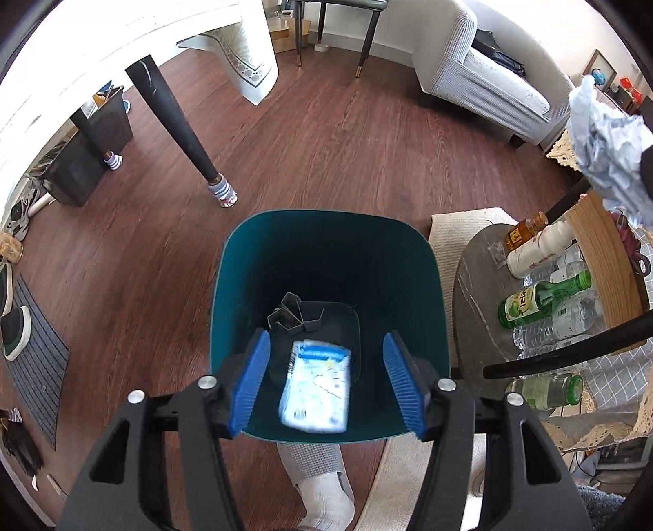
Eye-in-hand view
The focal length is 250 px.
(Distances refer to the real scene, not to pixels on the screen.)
The point at (x=500, y=189) and the point at (x=197, y=121): distance?
115.2cm

How far into the scene is the point at (x=447, y=216), counting from the camera?
I'd say 59.4cm.

Can you tell how much farther the camera is from the point at (x=500, y=189) than from the point at (x=388, y=312)?
Around 36.8cm deeper.

So which is further, the point at (x=128, y=342) or the point at (x=336, y=182)?
The point at (x=336, y=182) sits farther back.

What's the range from the camera to the point at (x=197, y=121)?
It's about 70.7cm away.

